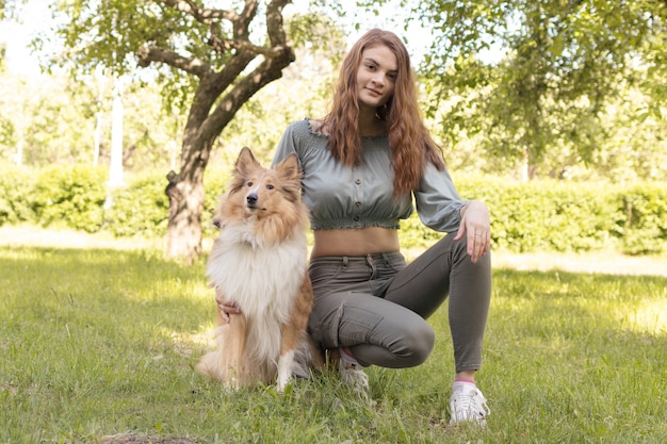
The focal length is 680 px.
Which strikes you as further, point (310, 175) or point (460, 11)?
point (460, 11)

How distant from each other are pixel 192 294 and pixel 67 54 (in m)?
6.59

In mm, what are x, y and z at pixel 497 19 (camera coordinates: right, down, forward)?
(2366, -2928, 9898)

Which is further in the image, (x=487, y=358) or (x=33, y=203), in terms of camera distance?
(x=33, y=203)

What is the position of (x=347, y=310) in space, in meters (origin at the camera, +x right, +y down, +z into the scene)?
(0.08, 0.47, 3.65)

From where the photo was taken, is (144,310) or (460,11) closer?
(144,310)

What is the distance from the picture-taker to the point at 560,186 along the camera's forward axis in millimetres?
17688

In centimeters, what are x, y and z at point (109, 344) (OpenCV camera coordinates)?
(-171, 94, 523)

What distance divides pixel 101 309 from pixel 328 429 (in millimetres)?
4180

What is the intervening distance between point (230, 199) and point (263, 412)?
3.89 feet

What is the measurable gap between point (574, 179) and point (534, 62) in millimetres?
24129

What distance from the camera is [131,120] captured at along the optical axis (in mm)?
30562

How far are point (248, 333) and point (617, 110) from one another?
23248 millimetres

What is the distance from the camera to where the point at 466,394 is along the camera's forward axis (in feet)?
11.6

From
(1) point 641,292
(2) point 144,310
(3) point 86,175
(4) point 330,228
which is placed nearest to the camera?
(4) point 330,228

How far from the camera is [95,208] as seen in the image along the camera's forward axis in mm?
19188

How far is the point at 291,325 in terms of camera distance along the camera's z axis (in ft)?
12.3

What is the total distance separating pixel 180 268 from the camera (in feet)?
32.1

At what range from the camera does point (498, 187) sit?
1762cm

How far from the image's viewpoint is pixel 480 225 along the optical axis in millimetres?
3367

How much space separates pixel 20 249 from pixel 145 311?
7410 millimetres

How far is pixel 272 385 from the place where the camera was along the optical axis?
3.74 m

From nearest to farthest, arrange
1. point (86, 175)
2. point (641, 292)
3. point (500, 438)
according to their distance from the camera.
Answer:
point (500, 438), point (641, 292), point (86, 175)
